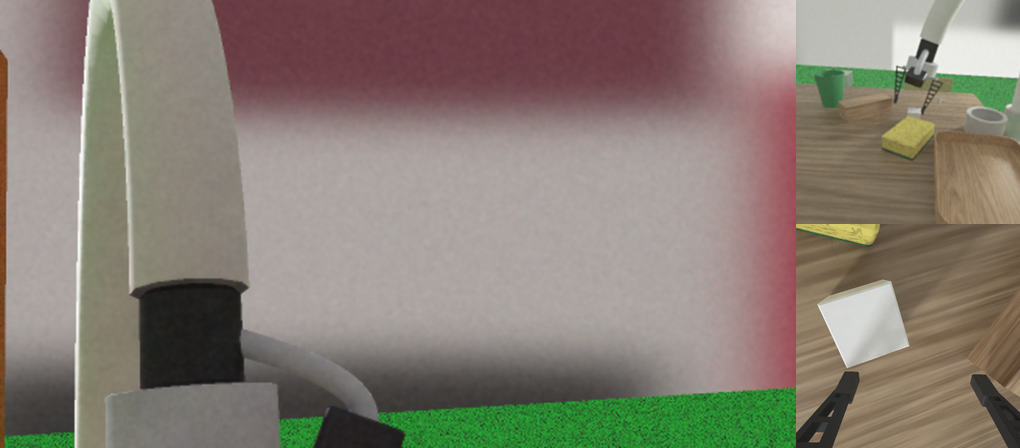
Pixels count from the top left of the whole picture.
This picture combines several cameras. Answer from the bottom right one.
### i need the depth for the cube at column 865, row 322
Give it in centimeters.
It's 8.3 centimeters away.

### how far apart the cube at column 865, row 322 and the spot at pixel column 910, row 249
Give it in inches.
roughly 2.3 inches

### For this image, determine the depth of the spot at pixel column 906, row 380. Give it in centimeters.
14.0 centimeters, roughly.

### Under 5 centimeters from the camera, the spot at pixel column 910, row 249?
No.

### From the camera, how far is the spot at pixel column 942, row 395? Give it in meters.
Depth: 0.155 meters.

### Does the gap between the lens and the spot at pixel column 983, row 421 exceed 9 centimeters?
Yes.

